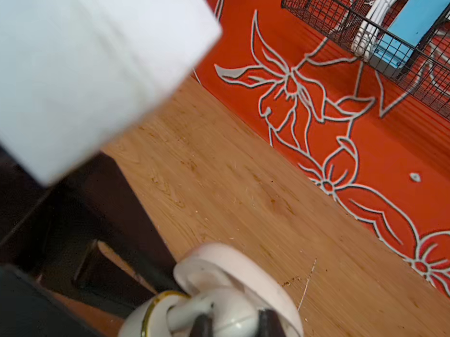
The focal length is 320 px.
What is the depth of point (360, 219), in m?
0.719
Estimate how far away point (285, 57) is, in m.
0.739
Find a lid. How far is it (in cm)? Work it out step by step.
Location: (228, 264)
Endpoints: (185, 257), (300, 319)
Apparent span = √((300 - 185)² + (319 - 257)²) = 131 px
Actual span ≈ 4.8 cm
Depth = focal length · actual span / apparent span = 320 · 4.8 / 131 = 11.7 cm
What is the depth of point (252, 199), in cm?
58.2
